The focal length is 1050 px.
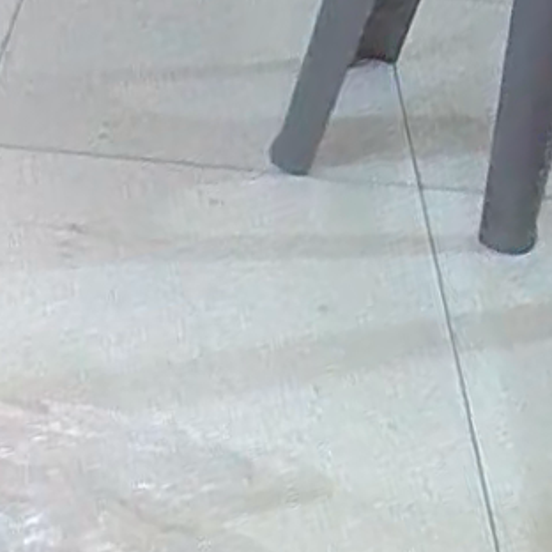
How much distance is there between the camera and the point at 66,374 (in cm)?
112.3

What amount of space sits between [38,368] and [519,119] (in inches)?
26.42

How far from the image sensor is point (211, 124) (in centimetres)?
143.1

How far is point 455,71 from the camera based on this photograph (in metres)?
1.572

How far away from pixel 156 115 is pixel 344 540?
66.6 centimetres

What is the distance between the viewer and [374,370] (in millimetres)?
1150

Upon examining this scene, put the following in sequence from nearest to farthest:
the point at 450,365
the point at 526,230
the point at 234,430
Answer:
1. the point at 234,430
2. the point at 450,365
3. the point at 526,230

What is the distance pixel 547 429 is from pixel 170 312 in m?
0.421

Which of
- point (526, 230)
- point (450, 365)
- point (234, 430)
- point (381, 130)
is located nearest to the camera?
point (234, 430)

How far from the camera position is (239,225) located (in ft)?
4.142

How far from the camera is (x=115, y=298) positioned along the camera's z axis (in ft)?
3.879

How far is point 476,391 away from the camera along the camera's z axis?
1145 millimetres

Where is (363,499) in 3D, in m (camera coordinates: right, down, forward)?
(0.083, 0.212, 1.009)

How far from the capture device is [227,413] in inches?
40.19

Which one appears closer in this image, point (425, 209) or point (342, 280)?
point (342, 280)

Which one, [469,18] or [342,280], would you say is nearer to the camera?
[342,280]

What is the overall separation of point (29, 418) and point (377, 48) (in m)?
0.941

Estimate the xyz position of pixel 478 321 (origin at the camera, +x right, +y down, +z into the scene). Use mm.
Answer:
(241, 53, 1249)

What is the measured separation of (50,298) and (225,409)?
0.923 ft

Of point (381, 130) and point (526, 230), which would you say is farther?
point (381, 130)

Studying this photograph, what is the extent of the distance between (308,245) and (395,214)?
0.149m

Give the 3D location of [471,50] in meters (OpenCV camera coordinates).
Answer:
(0.297, -0.342, 1.568)

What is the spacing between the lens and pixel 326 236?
1.285m
